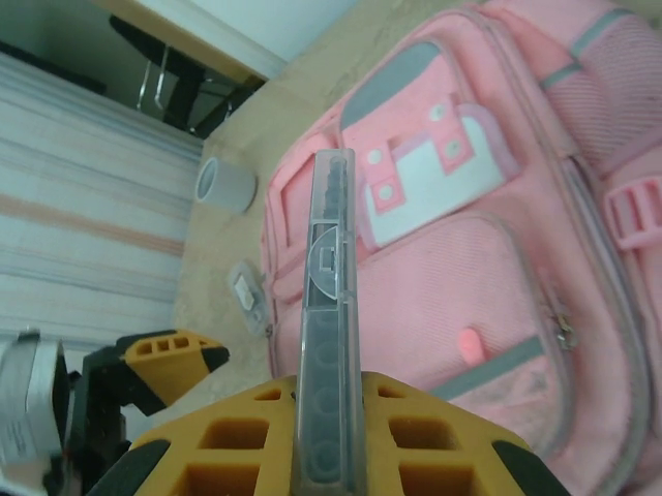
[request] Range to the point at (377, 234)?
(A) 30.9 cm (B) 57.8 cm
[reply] A
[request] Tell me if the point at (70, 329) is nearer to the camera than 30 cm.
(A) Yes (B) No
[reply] B
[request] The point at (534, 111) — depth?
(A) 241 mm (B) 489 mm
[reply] A
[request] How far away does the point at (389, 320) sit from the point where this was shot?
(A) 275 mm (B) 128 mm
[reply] A
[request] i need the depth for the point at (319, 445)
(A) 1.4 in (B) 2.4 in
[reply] B
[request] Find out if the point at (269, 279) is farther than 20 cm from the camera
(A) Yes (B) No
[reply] A
